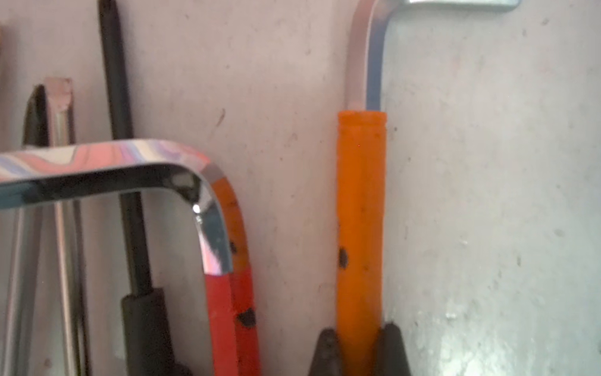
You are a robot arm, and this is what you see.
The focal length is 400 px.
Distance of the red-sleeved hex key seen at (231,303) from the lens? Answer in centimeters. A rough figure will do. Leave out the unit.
9
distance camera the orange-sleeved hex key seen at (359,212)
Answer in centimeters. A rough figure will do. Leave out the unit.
9
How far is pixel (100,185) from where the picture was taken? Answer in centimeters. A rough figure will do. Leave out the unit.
9
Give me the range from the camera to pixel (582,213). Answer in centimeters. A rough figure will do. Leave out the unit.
10
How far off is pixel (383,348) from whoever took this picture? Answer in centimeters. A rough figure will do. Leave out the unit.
9
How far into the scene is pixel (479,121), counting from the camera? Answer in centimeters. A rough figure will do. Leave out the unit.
9
